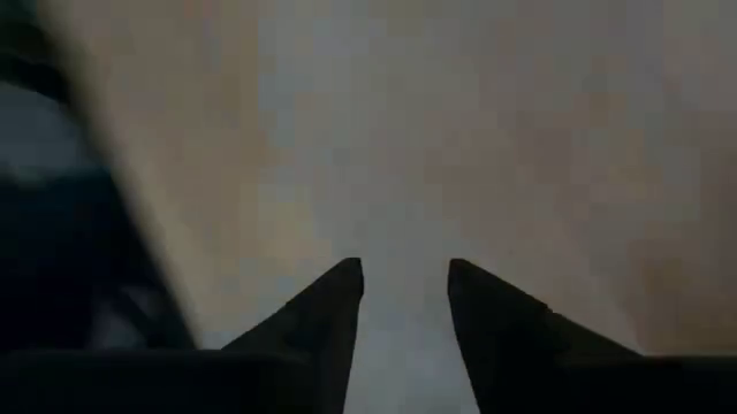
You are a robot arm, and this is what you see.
Can you tell me whether pixel (686,194) or pixel (396,44) is closer to the camera?
=> pixel (686,194)
Does pixel (283,266) or pixel (671,60) sit farther from the camera?
=> pixel (283,266)
Where along the depth axis is pixel (698,151), counting from the camera?
=> approx. 7.9 in
Pixel (381,331) is less than 20 in from camera, true? (yes/no)
=> yes
depth of pixel (382,100)
=> approx. 10.5 in
